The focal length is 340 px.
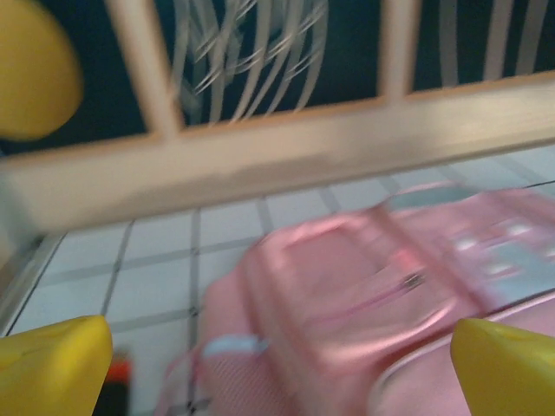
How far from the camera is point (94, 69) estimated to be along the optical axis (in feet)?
1.454

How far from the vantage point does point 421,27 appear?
19.12 inches

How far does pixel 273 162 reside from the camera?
1.807ft

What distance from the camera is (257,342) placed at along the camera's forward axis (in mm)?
276

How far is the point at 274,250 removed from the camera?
327mm

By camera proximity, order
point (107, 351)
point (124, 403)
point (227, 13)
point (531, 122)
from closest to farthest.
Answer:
point (107, 351) → point (124, 403) → point (227, 13) → point (531, 122)

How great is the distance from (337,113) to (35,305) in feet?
1.561

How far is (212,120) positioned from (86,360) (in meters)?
0.455

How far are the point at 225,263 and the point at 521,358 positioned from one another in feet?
1.211

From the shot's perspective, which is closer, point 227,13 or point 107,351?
point 107,351

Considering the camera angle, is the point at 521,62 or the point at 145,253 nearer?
the point at 145,253

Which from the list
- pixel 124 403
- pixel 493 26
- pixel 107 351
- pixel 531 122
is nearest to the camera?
pixel 107 351

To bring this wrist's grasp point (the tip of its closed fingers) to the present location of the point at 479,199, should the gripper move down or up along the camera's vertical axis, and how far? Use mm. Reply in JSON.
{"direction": "up", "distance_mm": 45}

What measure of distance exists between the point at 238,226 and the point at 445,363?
0.328 m

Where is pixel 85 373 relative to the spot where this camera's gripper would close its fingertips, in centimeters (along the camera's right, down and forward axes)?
(-4.8, 0.6, -1.1)

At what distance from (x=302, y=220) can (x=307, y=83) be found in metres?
0.201

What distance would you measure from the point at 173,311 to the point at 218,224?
15.5 centimetres

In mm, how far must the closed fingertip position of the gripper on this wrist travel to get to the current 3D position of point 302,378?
161

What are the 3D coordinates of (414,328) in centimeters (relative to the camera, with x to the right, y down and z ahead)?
(9.3, 7.9, 22.7)

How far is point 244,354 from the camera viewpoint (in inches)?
10.56

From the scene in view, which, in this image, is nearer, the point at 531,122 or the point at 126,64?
the point at 126,64

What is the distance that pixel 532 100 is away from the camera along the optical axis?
573 millimetres

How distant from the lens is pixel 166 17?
1.406 feet

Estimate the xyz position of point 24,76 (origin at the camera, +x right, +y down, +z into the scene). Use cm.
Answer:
(-32.0, -17.0, 43.3)

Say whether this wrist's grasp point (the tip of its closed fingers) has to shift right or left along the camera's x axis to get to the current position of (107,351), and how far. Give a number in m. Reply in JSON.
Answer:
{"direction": "left", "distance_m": 0.047}

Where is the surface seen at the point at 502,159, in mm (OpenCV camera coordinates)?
(372, -83, 558)

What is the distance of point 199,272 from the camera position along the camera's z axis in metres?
0.411
